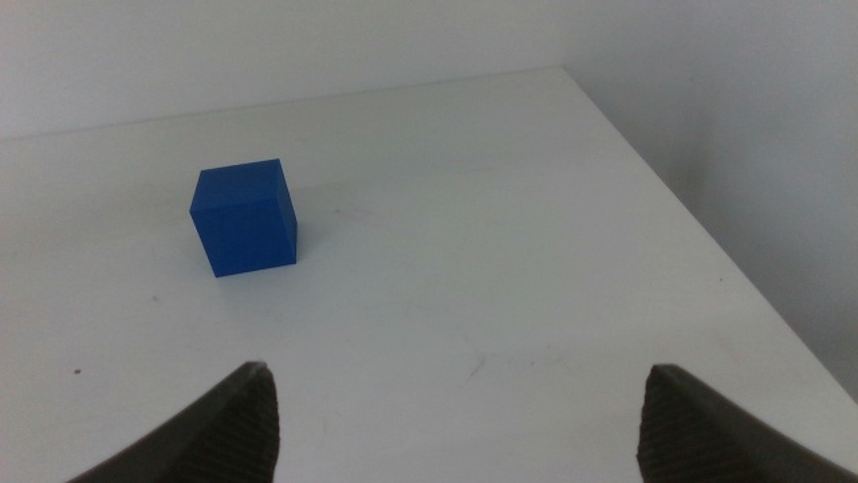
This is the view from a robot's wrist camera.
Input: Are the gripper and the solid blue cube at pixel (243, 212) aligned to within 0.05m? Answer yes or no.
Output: no
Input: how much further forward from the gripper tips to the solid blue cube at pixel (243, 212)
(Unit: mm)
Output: 242
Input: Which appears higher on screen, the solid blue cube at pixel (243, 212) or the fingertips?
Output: the solid blue cube at pixel (243, 212)
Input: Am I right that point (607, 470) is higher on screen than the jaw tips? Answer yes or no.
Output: no
